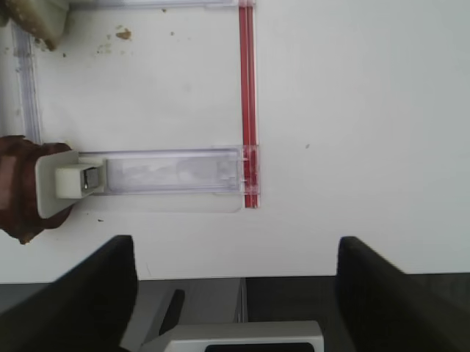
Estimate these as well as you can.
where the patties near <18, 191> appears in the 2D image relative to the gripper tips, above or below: above
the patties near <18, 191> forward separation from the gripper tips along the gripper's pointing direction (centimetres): 10
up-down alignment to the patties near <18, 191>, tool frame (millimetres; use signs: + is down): 21
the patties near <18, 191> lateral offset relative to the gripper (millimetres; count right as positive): -131
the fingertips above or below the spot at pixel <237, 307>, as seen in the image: above
